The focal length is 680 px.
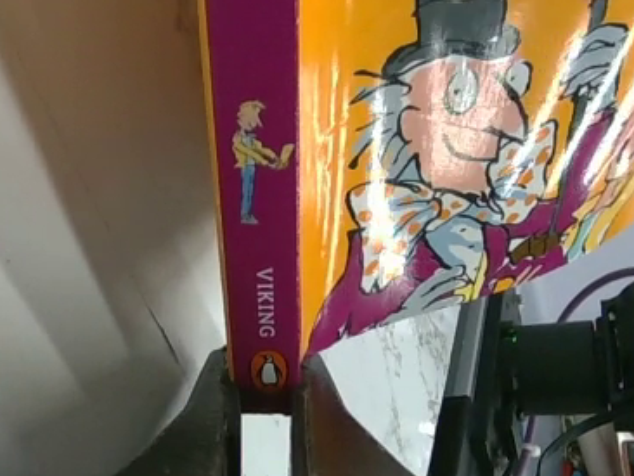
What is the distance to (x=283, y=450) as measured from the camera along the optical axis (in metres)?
0.184

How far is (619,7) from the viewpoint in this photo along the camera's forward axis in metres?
0.149

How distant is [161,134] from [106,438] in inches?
2.67

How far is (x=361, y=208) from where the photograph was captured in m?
0.132

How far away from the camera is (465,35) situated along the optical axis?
0.129 metres

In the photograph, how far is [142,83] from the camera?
148 millimetres

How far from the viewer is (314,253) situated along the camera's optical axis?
123 millimetres

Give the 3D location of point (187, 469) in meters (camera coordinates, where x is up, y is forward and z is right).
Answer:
(-0.029, 0.082, -0.016)

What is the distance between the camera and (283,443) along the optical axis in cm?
18.5

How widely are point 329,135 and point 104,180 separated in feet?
0.155

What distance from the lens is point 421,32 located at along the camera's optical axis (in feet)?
0.398

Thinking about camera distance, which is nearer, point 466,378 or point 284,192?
point 284,192

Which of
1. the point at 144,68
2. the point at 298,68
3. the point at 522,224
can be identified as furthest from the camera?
the point at 522,224

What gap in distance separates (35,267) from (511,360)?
1.274ft

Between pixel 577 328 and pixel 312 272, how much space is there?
0.371 meters

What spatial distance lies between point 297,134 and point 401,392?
0.206 m

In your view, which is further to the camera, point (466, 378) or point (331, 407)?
point (466, 378)

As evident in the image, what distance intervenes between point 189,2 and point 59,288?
0.088 metres

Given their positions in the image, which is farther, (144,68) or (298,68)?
(144,68)

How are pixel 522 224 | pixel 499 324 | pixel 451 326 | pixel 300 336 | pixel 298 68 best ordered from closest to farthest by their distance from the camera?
pixel 298 68, pixel 300 336, pixel 522 224, pixel 451 326, pixel 499 324

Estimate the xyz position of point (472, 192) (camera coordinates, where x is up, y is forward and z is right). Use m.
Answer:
(0.010, 0.155, 0.034)

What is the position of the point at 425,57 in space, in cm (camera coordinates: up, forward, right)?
(3.2, 12.6, 1.9)

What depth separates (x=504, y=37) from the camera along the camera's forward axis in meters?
0.135
